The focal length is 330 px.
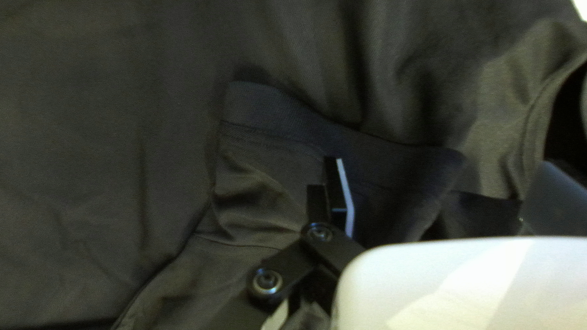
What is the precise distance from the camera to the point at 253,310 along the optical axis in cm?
8.7

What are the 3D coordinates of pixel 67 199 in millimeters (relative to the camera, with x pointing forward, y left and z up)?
(239, 164, -19)

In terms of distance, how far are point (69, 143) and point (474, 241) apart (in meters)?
0.247

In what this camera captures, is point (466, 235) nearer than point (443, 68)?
No

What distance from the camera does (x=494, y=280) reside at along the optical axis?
0.223 ft

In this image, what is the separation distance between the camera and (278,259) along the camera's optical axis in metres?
0.100

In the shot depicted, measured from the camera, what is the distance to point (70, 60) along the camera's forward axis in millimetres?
207

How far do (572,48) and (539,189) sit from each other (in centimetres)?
7.1

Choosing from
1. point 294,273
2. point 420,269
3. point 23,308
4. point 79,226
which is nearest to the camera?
point 420,269

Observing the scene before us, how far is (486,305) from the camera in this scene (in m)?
0.063

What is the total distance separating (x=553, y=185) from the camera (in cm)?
13.1

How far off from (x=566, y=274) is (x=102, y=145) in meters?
0.246

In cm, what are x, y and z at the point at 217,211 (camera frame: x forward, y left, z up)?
(21.8, 5.1, -2.5)

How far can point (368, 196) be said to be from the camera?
192mm

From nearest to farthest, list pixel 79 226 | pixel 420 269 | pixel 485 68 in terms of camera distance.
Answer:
pixel 420 269
pixel 485 68
pixel 79 226

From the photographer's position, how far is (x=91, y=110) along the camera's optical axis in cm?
21.6

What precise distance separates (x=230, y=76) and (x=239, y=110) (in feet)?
0.075

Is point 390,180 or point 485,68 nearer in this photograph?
point 485,68

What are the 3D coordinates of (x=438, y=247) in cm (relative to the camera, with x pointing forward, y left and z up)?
(7.6, -3.3, -1.7)

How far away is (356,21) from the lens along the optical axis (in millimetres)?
180

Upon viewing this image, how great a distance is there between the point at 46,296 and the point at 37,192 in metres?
0.094

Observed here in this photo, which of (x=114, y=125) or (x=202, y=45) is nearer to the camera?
(x=202, y=45)

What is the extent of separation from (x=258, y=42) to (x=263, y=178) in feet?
0.265
